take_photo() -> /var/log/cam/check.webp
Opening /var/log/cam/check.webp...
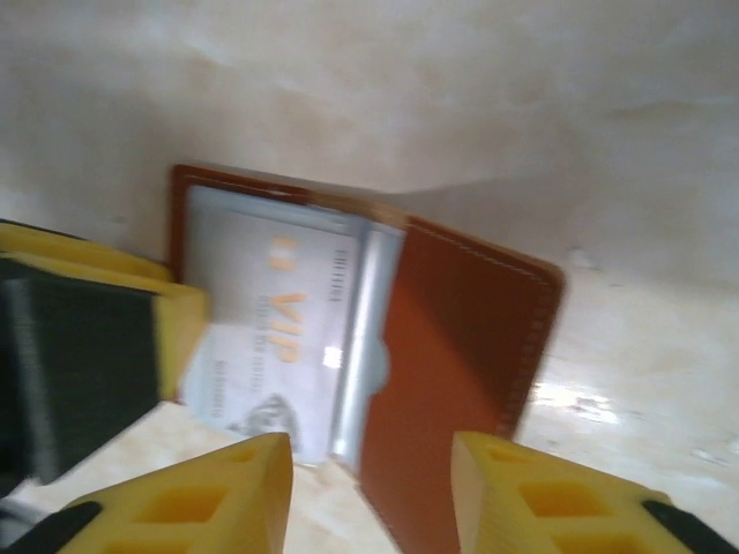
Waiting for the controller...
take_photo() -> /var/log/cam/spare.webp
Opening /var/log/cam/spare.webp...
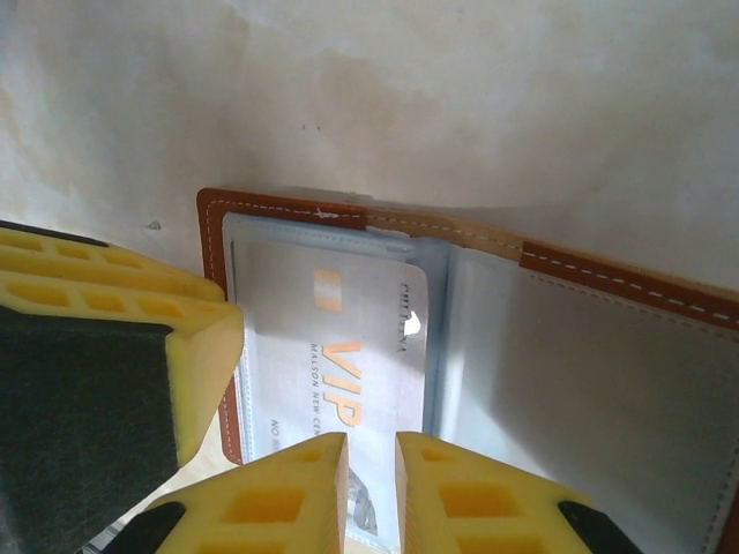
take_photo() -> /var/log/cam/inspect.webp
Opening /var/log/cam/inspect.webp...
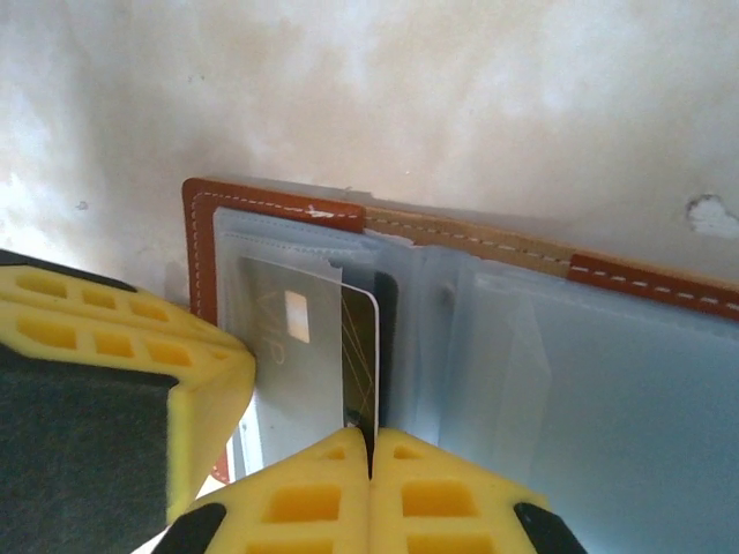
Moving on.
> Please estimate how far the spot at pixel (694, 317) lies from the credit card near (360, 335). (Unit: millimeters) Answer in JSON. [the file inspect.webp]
{"answer_mm": 62}
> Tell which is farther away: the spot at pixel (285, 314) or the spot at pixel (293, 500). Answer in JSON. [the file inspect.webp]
{"answer": "spot at pixel (285, 314)"}
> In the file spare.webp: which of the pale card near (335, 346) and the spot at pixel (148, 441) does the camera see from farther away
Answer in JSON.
{"answer": "pale card near (335, 346)"}
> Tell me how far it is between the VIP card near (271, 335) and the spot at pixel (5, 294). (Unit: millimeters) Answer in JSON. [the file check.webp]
{"answer_mm": 80}
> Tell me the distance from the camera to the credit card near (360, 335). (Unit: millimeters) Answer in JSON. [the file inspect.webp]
{"answer_mm": 100}
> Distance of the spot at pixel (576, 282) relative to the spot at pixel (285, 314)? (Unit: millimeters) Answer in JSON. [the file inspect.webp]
{"answer_mm": 66}
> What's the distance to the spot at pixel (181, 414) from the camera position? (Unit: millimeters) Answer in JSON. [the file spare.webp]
{"answer_mm": 99}
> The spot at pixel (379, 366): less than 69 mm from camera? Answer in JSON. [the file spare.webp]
{"answer": false}
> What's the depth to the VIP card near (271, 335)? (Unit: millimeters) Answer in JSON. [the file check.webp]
{"answer_mm": 166}
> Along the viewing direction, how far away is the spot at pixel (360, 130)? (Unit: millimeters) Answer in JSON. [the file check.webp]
{"answer_mm": 154}
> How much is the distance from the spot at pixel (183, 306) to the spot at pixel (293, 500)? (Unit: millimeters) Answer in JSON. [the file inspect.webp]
{"answer_mm": 93}
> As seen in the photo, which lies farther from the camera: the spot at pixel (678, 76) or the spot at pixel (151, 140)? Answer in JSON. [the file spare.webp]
{"answer": "spot at pixel (151, 140)"}
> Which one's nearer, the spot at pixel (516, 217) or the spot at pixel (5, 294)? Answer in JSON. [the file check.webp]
{"answer": "spot at pixel (5, 294)"}
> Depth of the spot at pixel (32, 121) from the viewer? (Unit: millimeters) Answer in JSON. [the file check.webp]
{"answer_mm": 189}
